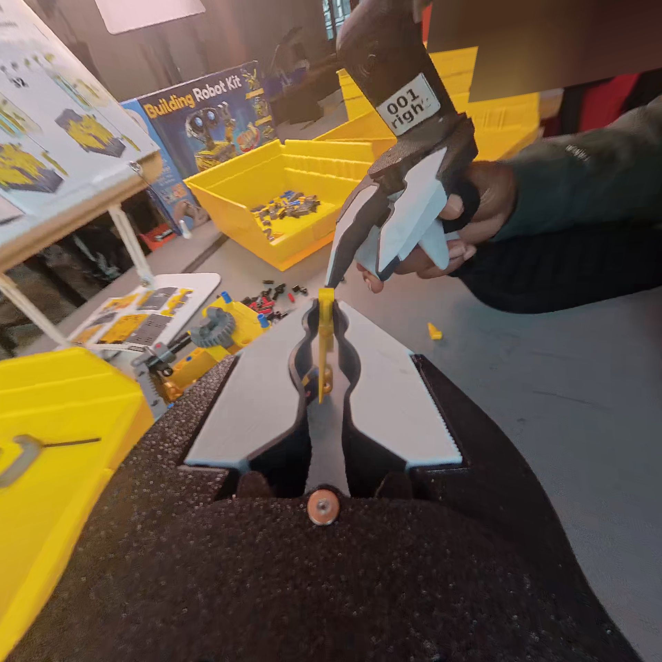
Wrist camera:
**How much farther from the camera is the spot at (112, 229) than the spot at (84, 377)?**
Roughly 211.7 centimetres.

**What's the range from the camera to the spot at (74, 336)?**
About 41.8 centimetres from the camera.

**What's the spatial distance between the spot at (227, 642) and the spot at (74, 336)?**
53.2 centimetres

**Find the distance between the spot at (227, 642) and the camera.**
Its depth is about 3.8 centimetres.

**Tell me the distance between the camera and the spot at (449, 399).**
Estimated at 8.0 centimetres.

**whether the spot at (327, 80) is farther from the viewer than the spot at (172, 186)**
Yes

